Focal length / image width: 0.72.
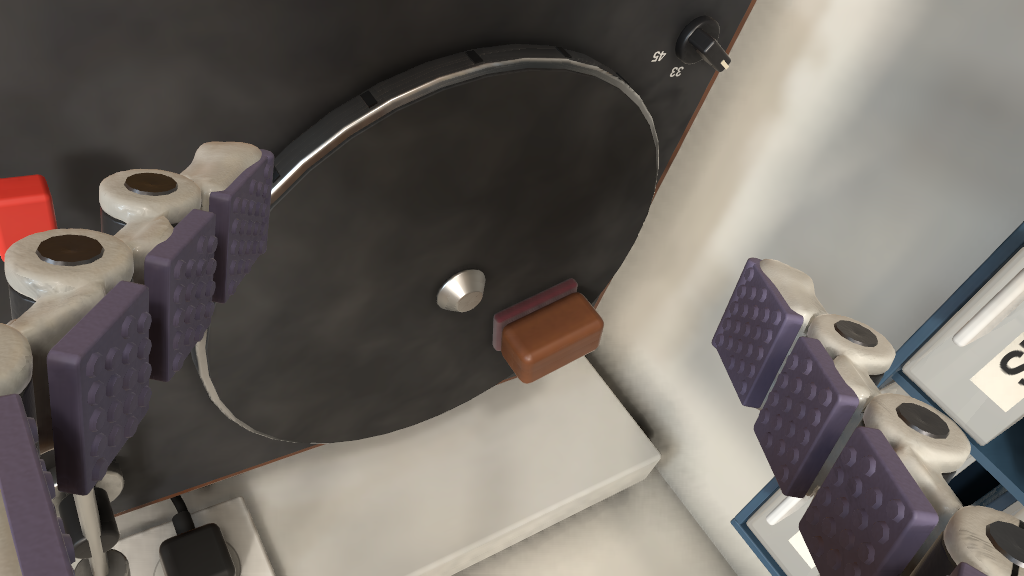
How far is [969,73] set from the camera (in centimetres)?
41.5

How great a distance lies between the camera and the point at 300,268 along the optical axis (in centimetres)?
33.4

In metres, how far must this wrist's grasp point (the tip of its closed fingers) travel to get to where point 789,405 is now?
0.058

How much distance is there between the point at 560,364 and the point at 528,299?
45 millimetres

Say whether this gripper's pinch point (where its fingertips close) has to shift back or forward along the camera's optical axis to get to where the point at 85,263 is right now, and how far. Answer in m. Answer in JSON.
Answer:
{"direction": "back", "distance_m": 0.052}

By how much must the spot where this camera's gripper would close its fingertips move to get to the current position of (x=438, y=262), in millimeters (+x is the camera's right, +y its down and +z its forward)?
(-37, -10, 238)

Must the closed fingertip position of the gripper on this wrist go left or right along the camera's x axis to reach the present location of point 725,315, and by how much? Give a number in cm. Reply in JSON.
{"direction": "right", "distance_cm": 4.7}

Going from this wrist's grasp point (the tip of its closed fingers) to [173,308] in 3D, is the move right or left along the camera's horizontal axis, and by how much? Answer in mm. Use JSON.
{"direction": "left", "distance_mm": 49}

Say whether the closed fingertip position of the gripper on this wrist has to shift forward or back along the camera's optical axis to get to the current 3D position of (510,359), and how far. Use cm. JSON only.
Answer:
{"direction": "forward", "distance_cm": 30.9}

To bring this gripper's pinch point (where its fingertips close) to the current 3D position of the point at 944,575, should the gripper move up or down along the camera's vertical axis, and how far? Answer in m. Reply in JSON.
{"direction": "down", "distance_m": 0.040}

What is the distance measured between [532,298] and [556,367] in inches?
1.79

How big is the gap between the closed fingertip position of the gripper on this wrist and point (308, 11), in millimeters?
168

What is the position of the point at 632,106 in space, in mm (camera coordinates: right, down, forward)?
(62, -93, 381)

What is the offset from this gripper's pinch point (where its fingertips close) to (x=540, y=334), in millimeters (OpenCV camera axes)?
(18, 31, 298)

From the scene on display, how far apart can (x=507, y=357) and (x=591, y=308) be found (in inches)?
2.37

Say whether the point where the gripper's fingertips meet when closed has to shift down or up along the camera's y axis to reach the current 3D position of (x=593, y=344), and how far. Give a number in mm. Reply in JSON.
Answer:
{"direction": "down", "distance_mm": 39}

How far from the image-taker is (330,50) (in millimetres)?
284

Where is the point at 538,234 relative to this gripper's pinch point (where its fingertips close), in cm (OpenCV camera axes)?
(1.6, -2.7, 27.0)

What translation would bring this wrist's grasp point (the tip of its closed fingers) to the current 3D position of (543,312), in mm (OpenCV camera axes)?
(20, 18, 308)

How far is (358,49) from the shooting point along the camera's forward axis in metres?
0.290
